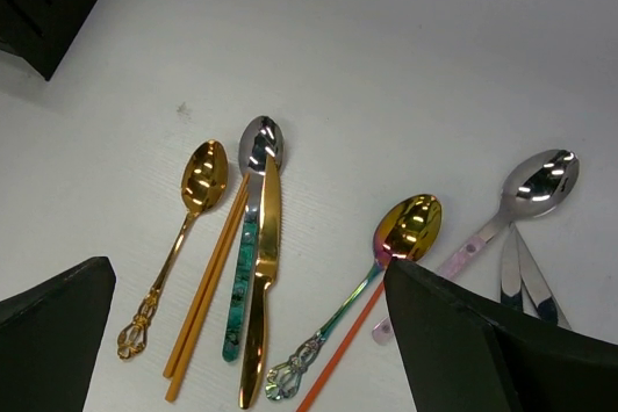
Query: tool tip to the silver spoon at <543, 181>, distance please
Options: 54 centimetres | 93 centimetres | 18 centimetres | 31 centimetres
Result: 31 centimetres
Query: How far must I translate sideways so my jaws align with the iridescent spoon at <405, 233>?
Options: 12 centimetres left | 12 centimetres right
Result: 12 centimetres right
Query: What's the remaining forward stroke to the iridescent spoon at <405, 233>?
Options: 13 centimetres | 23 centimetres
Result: 13 centimetres
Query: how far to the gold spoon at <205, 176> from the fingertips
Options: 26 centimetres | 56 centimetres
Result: 26 centimetres
